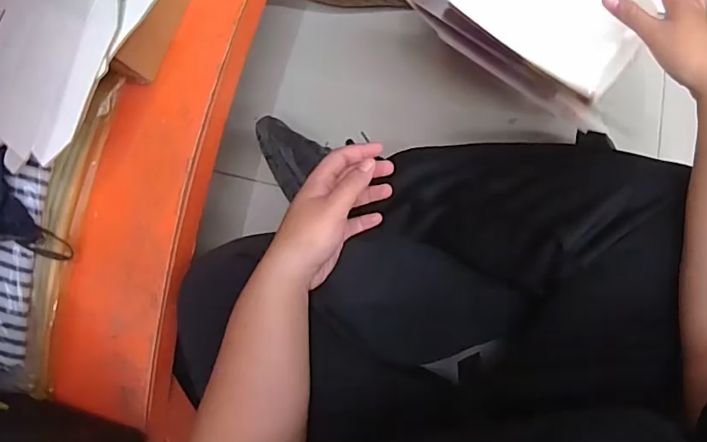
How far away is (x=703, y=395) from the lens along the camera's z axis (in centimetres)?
27.5

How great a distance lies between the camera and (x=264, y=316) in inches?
14.99

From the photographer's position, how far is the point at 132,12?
16.10 inches

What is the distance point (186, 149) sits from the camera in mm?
496

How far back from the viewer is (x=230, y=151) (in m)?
0.678

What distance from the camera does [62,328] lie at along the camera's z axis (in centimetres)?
51.1

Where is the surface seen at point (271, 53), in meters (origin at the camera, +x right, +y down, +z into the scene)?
(-0.118, -0.225, 0.696)

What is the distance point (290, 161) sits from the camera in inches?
22.68

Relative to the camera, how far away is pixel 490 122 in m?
0.633

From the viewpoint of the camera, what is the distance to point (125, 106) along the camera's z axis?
51.9 centimetres

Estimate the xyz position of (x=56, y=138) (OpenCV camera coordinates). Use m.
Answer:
(-0.266, -0.061, 0.410)

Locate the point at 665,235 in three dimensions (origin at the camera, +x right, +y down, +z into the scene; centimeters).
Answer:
(24.6, 1.7, 36.9)
